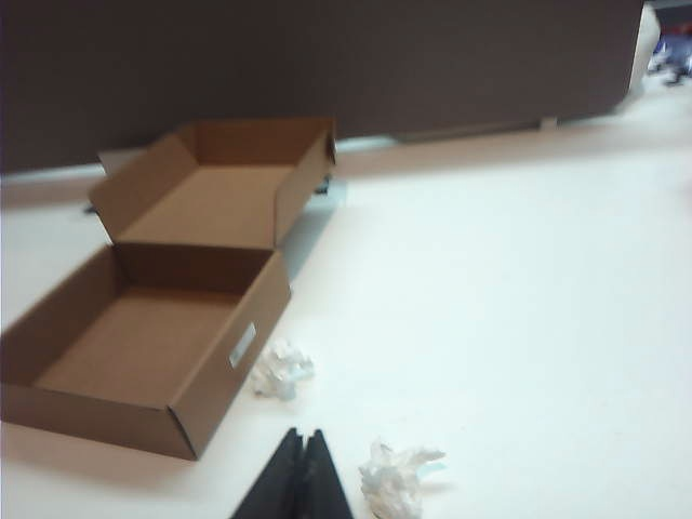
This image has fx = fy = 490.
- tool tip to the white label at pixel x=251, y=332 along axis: 261 mm
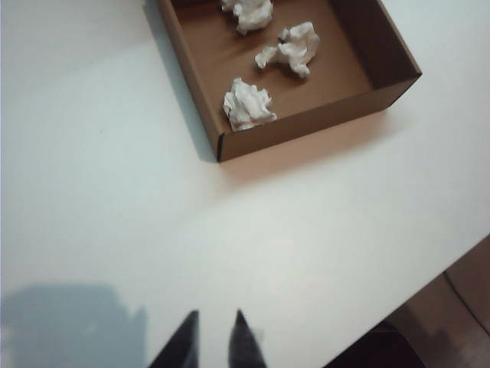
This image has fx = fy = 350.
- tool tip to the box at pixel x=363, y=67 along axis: 346 mm
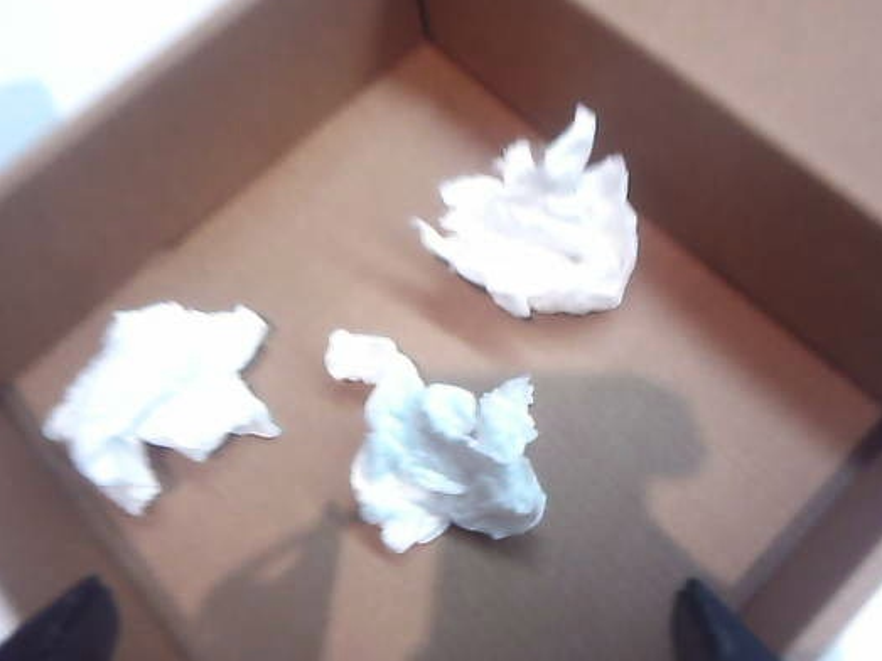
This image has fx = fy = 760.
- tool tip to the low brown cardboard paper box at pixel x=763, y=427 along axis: 101 mm
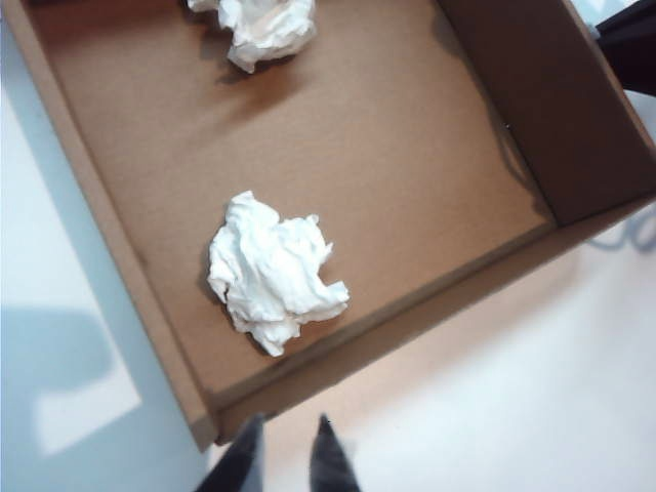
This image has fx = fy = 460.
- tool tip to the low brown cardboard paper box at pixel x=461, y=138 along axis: 173 mm
